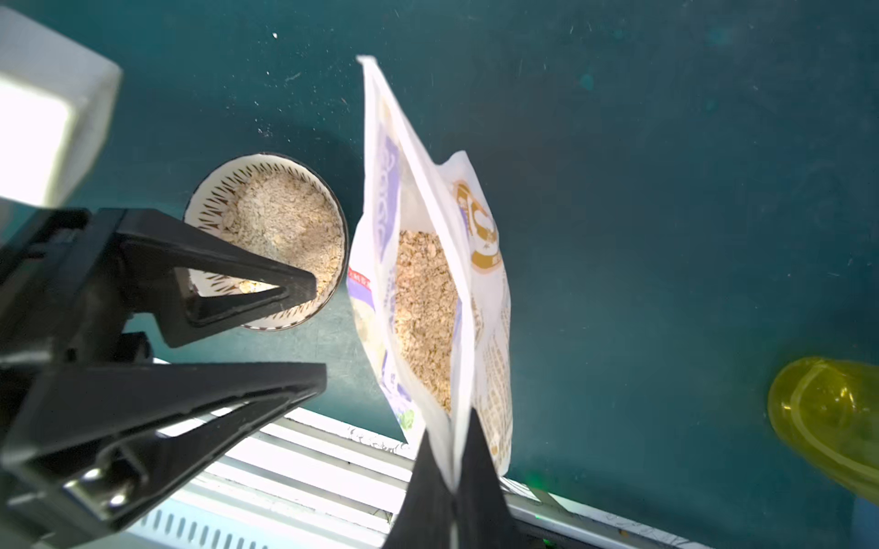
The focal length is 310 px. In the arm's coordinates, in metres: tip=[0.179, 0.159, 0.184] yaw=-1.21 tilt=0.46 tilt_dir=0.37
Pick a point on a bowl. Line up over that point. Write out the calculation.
Bowl: pixel (212, 199)
Where the gripper would land: (441, 323)
Offset right in the picture ~ -0.164 m
Offset up in the picture ~ 0.091 m
Picture right, in the arm's axes = (cos(yaw), sin(yaw)) = (cos(-1.21), sin(-1.21)) = (0.353, -0.936)
Picture up, in the arm's axes = (-sin(yaw), cos(yaw)) = (0.936, 0.353)
Move = offset right * picture right + offset up * picture up = -0.164 * (0.353, -0.936) + 0.091 * (0.936, 0.353) = (0.027, 0.186) m
New position = tip + move = (0.179, 0.159) + (0.027, 0.186) = (0.206, 0.345) m
Distance to move = sqrt(0.027**2 + 0.186**2) = 0.188 m
Lined up to begin with (within 0.02 m)? 0.188 >= 0.02, so no
